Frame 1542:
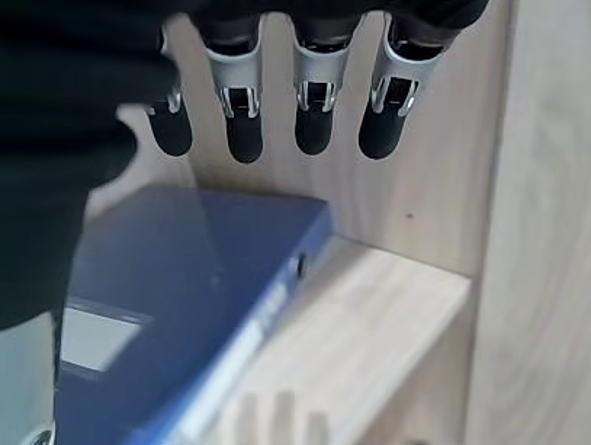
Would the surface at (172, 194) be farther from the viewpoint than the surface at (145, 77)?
yes

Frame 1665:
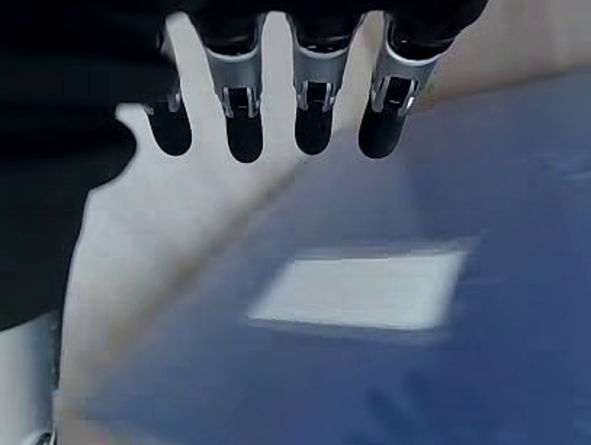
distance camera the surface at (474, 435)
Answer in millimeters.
166

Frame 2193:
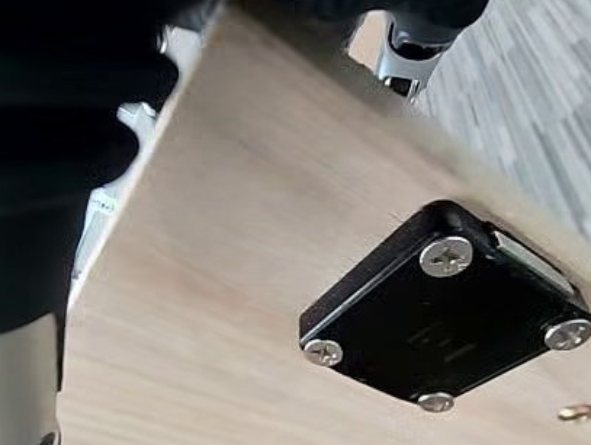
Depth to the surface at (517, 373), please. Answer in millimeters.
181

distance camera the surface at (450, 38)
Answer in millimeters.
120

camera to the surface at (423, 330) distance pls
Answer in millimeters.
139

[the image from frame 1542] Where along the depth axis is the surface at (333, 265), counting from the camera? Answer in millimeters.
433

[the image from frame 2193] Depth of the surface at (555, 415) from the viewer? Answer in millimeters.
200

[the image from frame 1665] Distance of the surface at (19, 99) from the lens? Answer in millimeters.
45

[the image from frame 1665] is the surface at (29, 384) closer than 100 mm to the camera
yes

